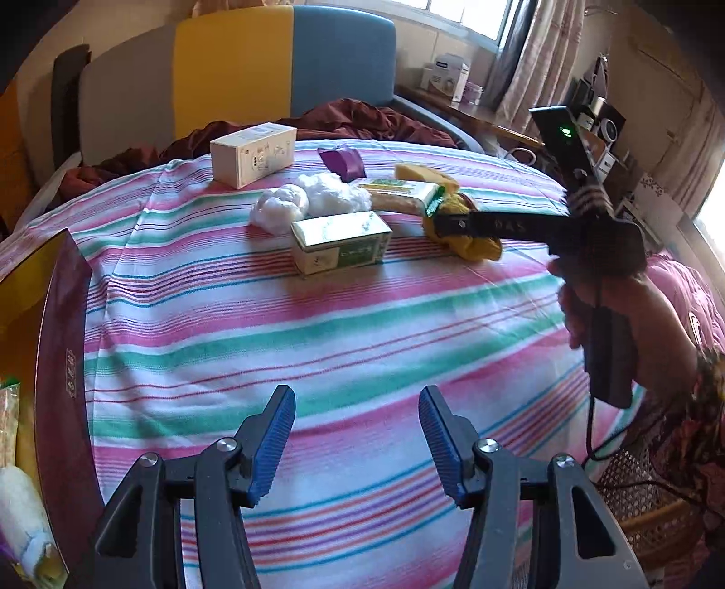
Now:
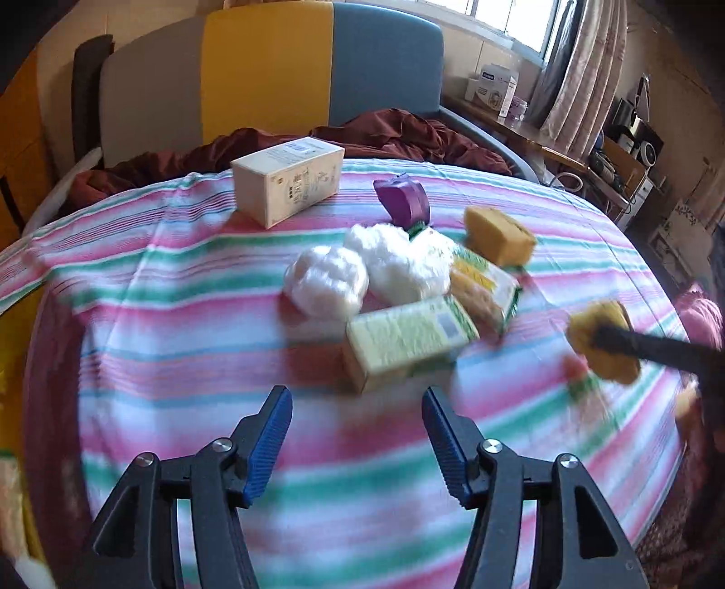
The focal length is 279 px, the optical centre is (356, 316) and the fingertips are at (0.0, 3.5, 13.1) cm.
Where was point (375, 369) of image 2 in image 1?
[311, 246]
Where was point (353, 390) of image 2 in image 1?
[299, 275]
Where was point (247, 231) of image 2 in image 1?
[223, 192]
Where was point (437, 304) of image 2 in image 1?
[362, 215]
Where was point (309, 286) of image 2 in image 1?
[266, 207]
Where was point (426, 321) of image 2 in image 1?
[352, 222]
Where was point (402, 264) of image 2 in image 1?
[332, 192]
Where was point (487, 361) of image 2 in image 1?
[412, 261]
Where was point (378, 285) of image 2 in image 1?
[316, 210]
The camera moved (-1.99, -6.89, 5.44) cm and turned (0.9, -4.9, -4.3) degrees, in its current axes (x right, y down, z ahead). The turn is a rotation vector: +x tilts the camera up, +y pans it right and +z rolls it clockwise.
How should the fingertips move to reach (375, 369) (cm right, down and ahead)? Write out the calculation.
Same point in image 1: (311, 246)
Lens distortion: small
With the camera's turn undone = (311, 246) rotated by (-0.9, 4.9, 4.3) degrees = (340, 249)
Parallax in y = 249 − 369 = -120 px
Pixels from centre = 249 − 316 = -67 px
Depth = (focal length × move down − pixels from centre × move ahead) ÷ parallax = (279 × (-6.89) − (-67) × 5.44) ÷ (-120) = (-1922.31 − (-364.48)) ÷ (-120) = -1557.83 ÷ (-120) = 13.0 cm
Right of the camera = (x − centre x) × depth ÷ focal length = (375 − 356) × 13.0 ÷ 279 = 0.9 cm
Down from the camera = (y − centre y) × depth ÷ focal length = (369 − 316) × 13.0 ÷ 279 = 2.5 cm
From the fingertips = (right, down, depth) − fingertips = (0.9, 2.5, 13.0) − (0.0, 3.5, 13.1) = (0.9, -1.0, -0.1) cm
Between the fingers? yes
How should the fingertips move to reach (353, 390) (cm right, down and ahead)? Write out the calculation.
Same point in image 1: (299, 275)
Lens distortion: small
With the camera's turn undone = (299, 275) rotated by (-0.9, 4.9, 4.3) degrees = (327, 277)
Parallax in y = 277 − 390 = -113 px
Pixels from centre = 277 − 316 = -39 px
Depth = (focal length × move down − pixels from centre × move ahead) ÷ parallax = (279 × (-6.89) − (-39) × 5.44) ÷ (-113) = (-1922.31 − (-212.16)) ÷ (-113) = -1710.15 ÷ (-113) = 15.1 cm
Right of the camera = (x − centre x) × depth ÷ focal length = (353 − 356) × 15.1 ÷ 279 = -0.2 cm
Down from the camera = (y − centre y) × depth ÷ focal length = (390 − 316) × 15.1 ÷ 279 = 4.0 cm
From the fingertips = (right, down, depth) − fingertips = (-0.2, 4.0, 15.1) − (0.0, 3.5, 13.1) = (-0.2, 0.5, 2.0) cm
Between the fingers? no
